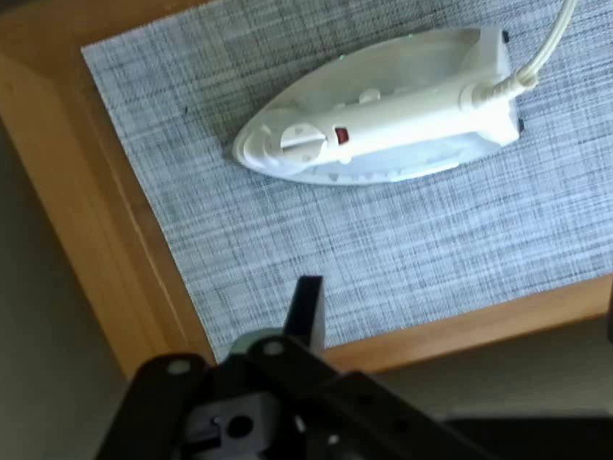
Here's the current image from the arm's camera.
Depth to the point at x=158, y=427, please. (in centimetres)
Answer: 9.4
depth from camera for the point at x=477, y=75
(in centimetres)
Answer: 32.9
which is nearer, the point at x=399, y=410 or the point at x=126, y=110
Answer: point at x=399, y=410
